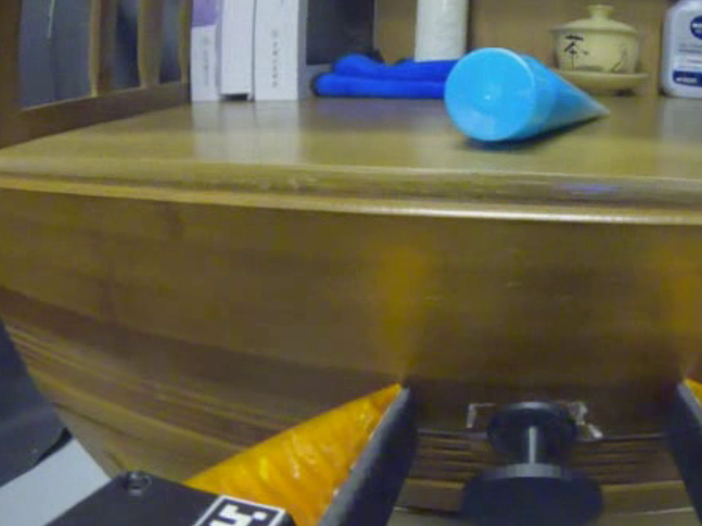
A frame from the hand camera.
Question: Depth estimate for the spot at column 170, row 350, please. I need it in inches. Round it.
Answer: 7 inches

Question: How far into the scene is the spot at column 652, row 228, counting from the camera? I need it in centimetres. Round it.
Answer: 10 centimetres

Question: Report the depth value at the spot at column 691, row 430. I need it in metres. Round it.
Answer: 0.10 metres

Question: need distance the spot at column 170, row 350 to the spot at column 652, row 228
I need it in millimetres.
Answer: 166 millimetres

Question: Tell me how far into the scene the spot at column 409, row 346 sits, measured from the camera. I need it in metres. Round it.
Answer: 0.14 metres

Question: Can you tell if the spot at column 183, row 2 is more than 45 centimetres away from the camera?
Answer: no

